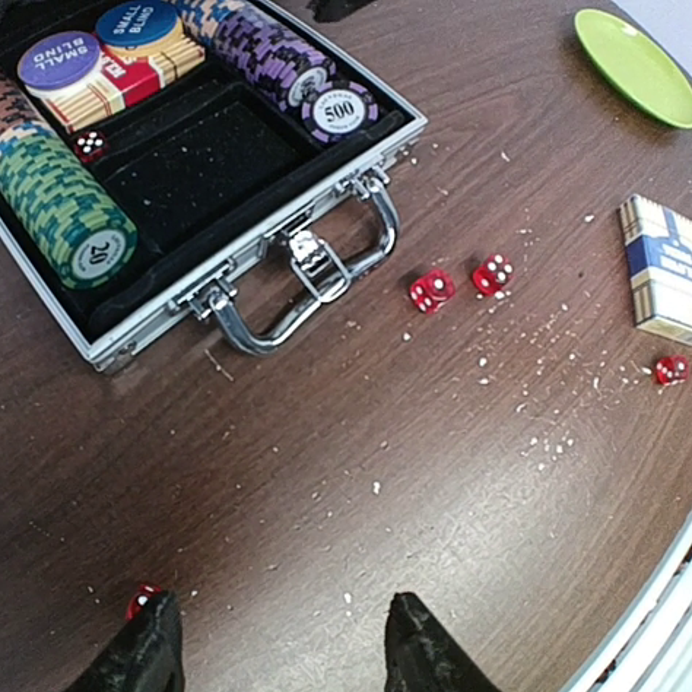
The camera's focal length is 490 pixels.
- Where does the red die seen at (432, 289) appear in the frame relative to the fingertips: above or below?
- Above
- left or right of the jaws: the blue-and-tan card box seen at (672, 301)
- Right
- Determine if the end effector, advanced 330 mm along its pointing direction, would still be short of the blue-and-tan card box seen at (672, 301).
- Nope
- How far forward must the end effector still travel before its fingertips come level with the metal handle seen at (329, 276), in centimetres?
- 15 cm
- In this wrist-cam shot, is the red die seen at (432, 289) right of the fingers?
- Yep
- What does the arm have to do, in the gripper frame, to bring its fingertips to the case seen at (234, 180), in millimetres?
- 25 mm to the left, then 73 mm up, then 193 mm forward
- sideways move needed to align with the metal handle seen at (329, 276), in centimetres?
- 2 cm to the right
